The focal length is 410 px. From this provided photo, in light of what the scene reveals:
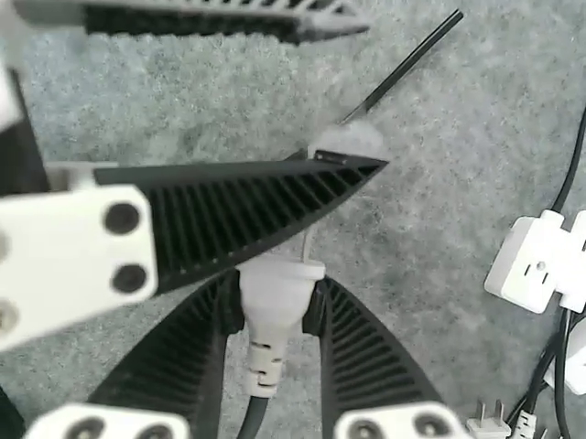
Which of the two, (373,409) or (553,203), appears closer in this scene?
(373,409)

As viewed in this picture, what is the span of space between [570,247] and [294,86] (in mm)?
175

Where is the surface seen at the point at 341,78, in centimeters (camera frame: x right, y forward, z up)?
(2.2, 22.0, 7.6)

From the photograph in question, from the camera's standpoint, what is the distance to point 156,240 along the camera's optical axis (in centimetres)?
7.6

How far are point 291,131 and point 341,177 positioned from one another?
0.395 ft

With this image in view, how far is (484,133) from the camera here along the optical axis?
23.4 cm

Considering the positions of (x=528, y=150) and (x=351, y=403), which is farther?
(x=528, y=150)

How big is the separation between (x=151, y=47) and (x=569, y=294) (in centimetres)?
26.1

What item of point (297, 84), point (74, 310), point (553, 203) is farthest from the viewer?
point (553, 203)

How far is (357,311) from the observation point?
108mm

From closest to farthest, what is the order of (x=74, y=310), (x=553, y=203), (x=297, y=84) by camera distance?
(x=74, y=310) < (x=297, y=84) < (x=553, y=203)

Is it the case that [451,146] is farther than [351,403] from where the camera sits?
Yes

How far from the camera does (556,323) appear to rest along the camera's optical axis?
253mm

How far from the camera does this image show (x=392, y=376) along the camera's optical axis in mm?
87

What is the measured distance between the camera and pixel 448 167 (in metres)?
0.233

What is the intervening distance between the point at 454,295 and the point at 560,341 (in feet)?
0.211

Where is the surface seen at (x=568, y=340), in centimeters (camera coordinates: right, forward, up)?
(15.3, 23.7, -6.9)

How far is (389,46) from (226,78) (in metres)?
0.088

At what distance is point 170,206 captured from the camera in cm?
7.9

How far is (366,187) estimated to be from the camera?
229mm

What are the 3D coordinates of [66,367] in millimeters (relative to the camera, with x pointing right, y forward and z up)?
(-124, 219, -78)

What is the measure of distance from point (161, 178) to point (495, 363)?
9.58 inches

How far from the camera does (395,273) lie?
0.236 meters
